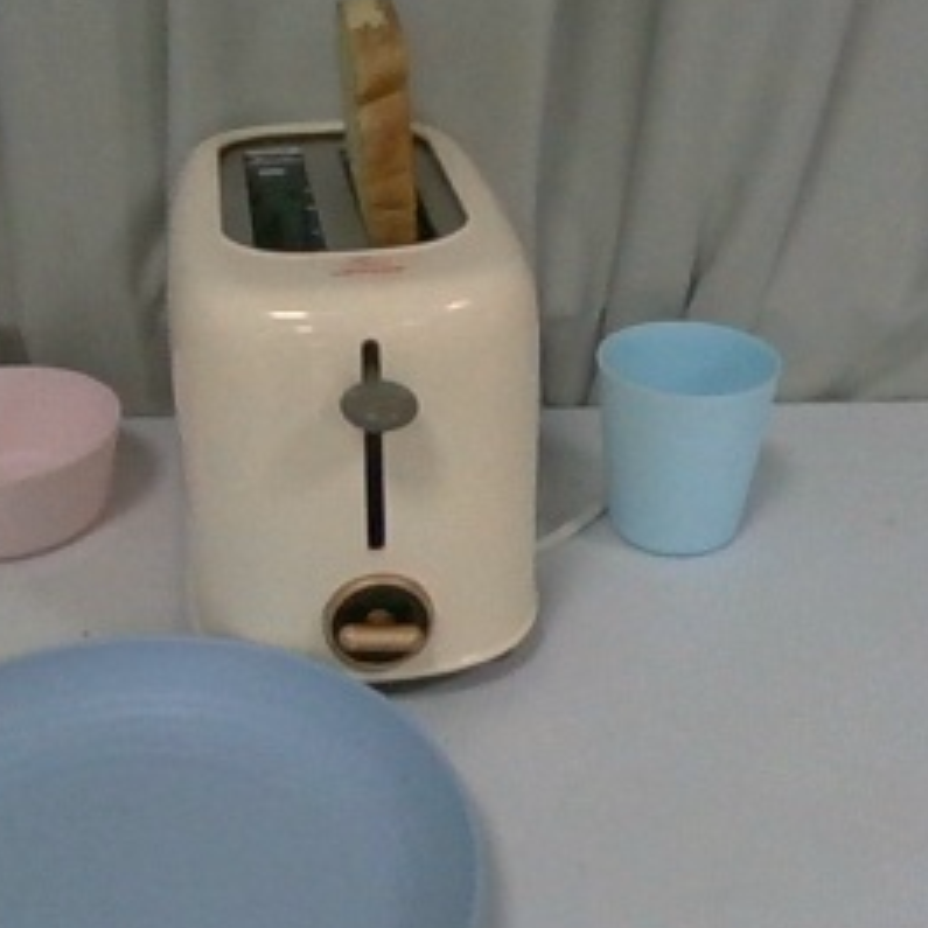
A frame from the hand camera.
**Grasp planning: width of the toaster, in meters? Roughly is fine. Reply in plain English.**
Something like 0.13 m.

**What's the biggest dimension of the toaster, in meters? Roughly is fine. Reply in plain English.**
About 0.18 m.

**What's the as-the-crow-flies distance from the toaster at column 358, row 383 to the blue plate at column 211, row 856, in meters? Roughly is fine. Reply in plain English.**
approx 0.16 m

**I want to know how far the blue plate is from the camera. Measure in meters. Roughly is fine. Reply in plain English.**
It's 0.45 m away.

